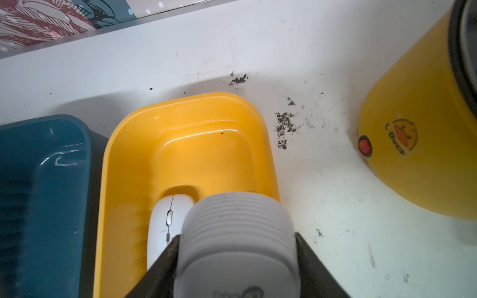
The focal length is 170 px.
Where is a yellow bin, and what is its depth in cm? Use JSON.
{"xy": [418, 140], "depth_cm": 12.2}
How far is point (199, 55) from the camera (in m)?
0.263
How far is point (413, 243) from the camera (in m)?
0.174
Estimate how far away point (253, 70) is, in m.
0.244
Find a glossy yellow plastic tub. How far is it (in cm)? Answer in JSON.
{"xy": [191, 146], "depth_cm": 22.4}
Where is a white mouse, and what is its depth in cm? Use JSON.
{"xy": [173, 206], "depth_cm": 19.0}
